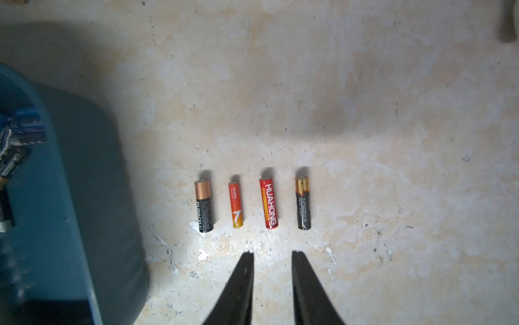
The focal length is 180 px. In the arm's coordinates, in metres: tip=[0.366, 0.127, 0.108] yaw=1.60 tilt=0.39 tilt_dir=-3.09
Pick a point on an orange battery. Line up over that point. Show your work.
Orange battery: at (233, 185)
Spot straight below the gripper: (269, 209)
Gap right in the image ≈ -0.036 m
Gap up in the image ≈ 0.022 m
Image right, in the arm's axes = (cos(yaw), sin(yaw)) = (cos(1.60), sin(1.60)) = (-0.029, 1.000)
Image up, in the arm's axes = (-sin(yaw), cos(yaw)) = (-1.000, -0.029)
Move = gap right × image right + gap up × image up = -0.036 × (-0.029, 1.000) + 0.022 × (-1.000, -0.029) = (-0.021, -0.037) m
Target = tip + move = (0.366, 0.127) + (-0.021, -0.037) = (0.345, 0.090) m
Length of the move = √((-0.021)² + (-0.037)²) = 0.043 m
Lined up before moving (within 0.02 m)? 0.043 ≥ 0.02, so no
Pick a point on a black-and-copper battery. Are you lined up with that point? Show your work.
Black-and-copper battery: at (301, 181)
Spot straight below the gripper: (269, 209)
Gap right in the image ≈ 0.030 m
Gap up in the image ≈ 0.026 m
Image right, in the arm's axes = (cos(yaw), sin(yaw)) = (cos(1.60), sin(1.60)) = (-0.029, 1.000)
Image up, in the arm's axes = (-sin(yaw), cos(yaw)) = (-1.000, -0.029)
Move = gap right × image right + gap up × image up = 0.030 × (-0.029, 1.000) + 0.026 × (-1.000, -0.029) = (-0.027, 0.029) m
Target = tip + move = (0.366, 0.127) + (-0.027, 0.029) = (0.339, 0.156) m
Length of the move = √((-0.027)² + 0.029²) = 0.040 m
Lined up (within 0.02 m)? 0.040 ≥ 0.02, so no
